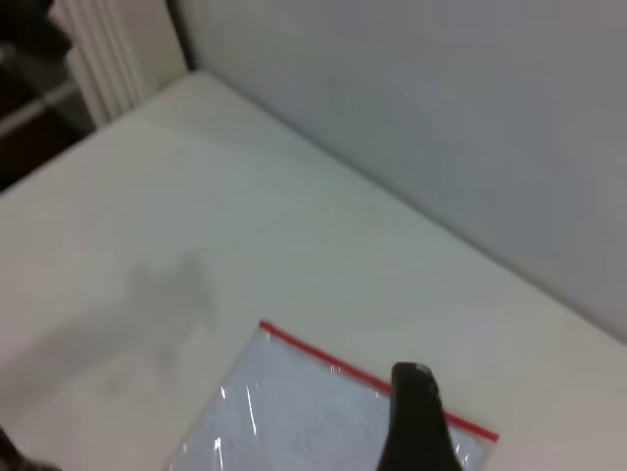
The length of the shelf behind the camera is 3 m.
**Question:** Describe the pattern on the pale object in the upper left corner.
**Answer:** It has a row of parallel ridges running along it.

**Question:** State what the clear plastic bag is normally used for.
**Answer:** It is normally used for holding and storing small items.

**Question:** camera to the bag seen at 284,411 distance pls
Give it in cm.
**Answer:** 72.5 cm

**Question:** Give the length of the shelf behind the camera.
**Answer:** 3 m

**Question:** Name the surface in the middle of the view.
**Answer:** A plain, pale flat surface

